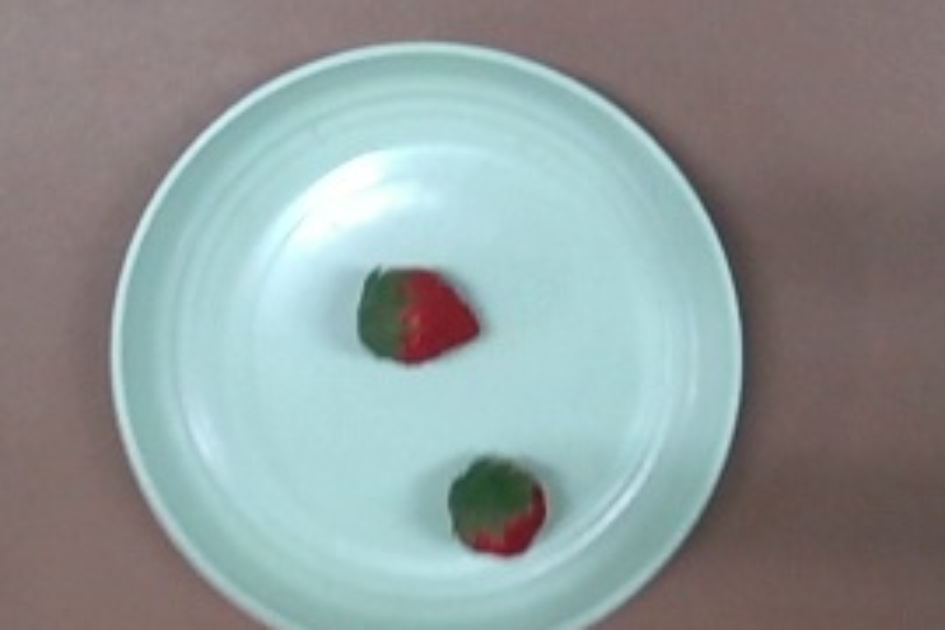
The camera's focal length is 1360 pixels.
Input: the strawberry at (x=418, y=316) broader than 0.09 meters
Output: no
Input: What's the depth of the strawberry at (x=418, y=316) in this frame (m)?
Output: 0.418 meters
Input: Kindly provide the distance between the pale mint-green plate at (x=292, y=456) and the strawberry at (x=418, y=316). I need it in m.
Output: 0.071 meters
